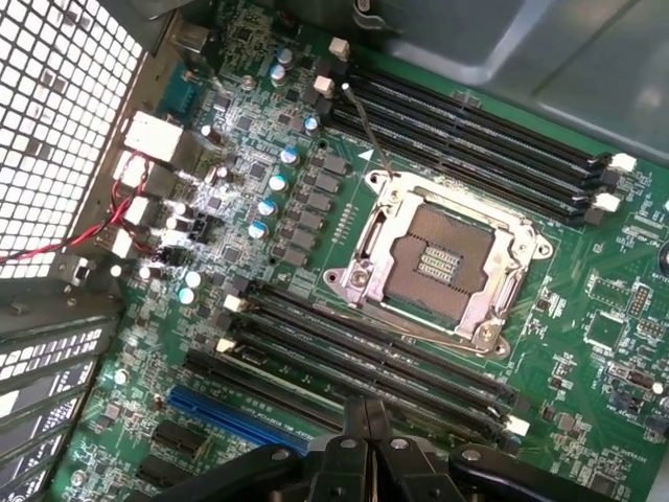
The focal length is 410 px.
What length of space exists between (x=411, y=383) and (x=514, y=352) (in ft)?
0.183

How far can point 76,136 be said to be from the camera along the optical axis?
0.546 feet

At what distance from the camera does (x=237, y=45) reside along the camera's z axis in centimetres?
22.1

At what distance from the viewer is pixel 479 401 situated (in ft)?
0.675

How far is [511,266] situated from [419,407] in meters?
0.086

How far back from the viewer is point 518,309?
21.2cm

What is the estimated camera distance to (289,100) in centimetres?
21.9

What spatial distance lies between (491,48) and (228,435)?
0.230m

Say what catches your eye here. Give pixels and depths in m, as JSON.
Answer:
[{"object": "CPU socket", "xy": [440, 255], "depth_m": 0.213}]

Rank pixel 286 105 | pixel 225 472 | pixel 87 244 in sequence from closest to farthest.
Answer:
1. pixel 225 472
2. pixel 87 244
3. pixel 286 105

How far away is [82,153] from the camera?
6.83 inches

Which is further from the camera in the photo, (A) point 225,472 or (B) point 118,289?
(B) point 118,289

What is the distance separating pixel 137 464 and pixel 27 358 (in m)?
0.093

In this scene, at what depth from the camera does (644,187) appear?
21.0 centimetres

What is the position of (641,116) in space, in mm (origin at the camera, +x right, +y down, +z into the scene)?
(138, -63, 183)

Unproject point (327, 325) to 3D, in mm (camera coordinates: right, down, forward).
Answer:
(-3, 36, 215)

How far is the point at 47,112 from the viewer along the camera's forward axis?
14.8cm

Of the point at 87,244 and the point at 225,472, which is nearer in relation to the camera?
the point at 225,472
